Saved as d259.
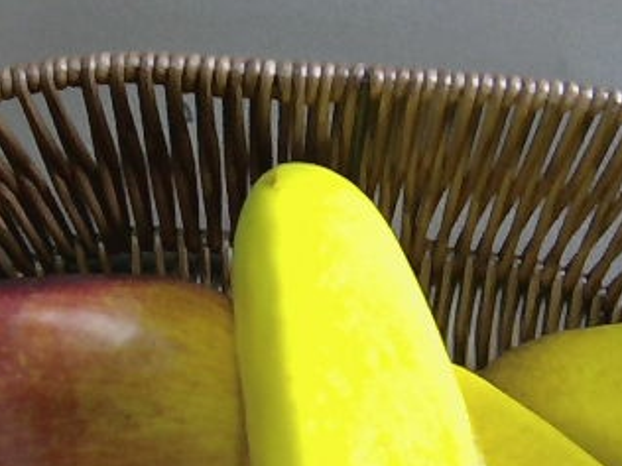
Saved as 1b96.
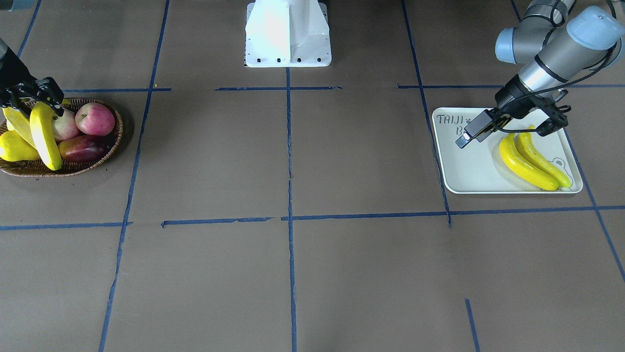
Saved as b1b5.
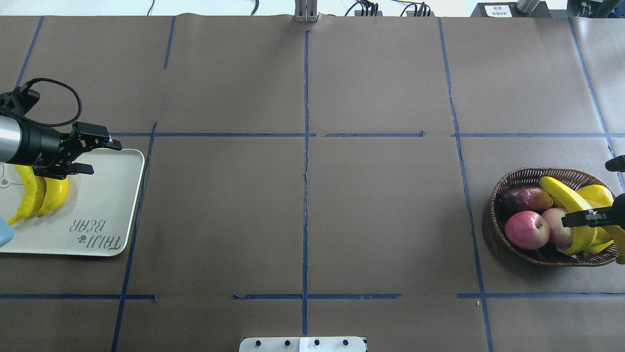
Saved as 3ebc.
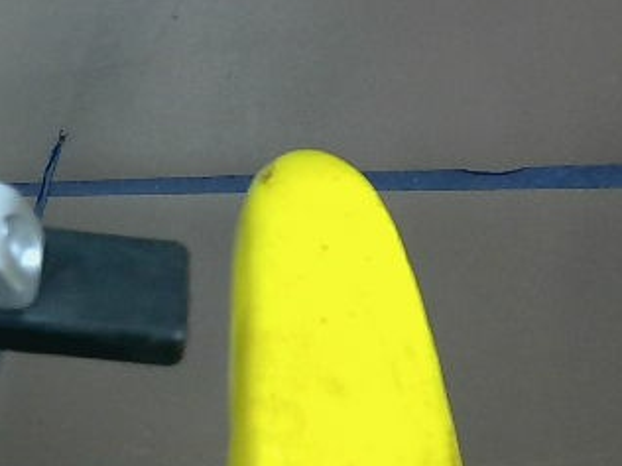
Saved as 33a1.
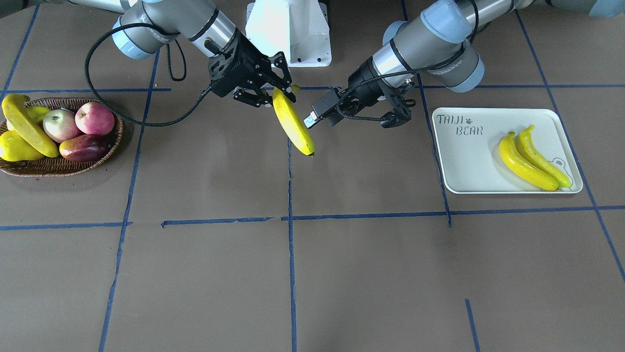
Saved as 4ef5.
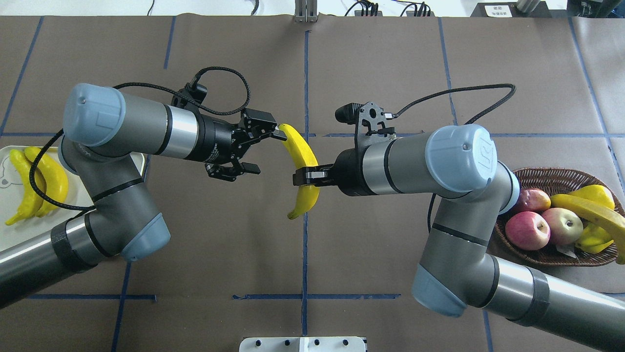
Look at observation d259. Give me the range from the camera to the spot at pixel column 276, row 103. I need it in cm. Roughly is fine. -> 21
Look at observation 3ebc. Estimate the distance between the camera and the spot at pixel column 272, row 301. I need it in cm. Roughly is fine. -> 14
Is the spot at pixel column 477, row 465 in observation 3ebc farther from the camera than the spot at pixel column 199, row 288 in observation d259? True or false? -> True.
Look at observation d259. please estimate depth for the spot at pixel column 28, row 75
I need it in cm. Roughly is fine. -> 20
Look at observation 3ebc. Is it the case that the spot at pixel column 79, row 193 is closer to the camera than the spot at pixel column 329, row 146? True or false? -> False.
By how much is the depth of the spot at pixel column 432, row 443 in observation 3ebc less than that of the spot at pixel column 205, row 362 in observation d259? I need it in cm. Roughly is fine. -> 5
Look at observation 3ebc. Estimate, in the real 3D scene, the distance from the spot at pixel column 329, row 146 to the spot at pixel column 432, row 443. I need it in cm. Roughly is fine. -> 33
